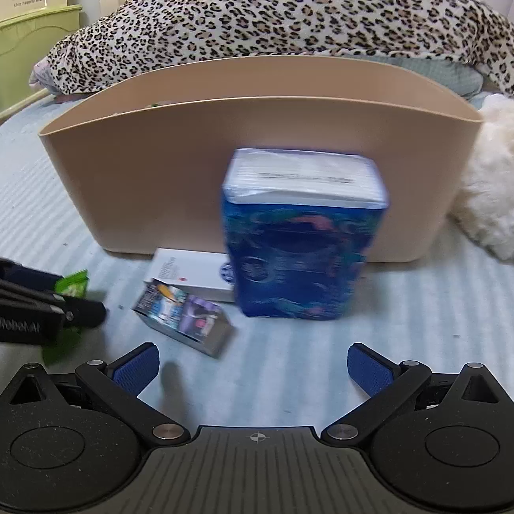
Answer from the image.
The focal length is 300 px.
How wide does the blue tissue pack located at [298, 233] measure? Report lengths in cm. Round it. 7 cm.
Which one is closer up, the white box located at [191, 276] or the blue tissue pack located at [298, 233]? The blue tissue pack.
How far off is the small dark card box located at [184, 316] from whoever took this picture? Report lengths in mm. 156 mm.
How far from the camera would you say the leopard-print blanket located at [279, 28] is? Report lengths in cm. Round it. 49 cm.
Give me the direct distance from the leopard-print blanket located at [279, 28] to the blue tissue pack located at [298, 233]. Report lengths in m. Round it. 0.66 m.
